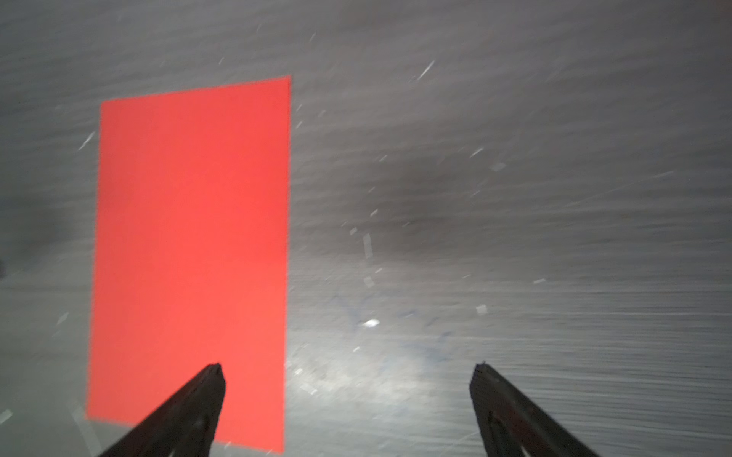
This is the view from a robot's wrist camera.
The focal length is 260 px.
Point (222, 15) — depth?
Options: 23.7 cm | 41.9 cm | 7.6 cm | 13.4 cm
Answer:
23.7 cm
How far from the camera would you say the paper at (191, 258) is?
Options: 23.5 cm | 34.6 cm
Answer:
23.5 cm
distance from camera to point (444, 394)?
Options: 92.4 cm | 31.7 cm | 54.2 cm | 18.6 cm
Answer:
18.6 cm
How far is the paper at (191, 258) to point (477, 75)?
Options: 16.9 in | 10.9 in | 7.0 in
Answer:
10.9 in
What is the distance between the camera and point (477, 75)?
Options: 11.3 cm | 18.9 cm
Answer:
18.9 cm
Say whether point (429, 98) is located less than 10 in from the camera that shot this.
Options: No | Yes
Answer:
Yes
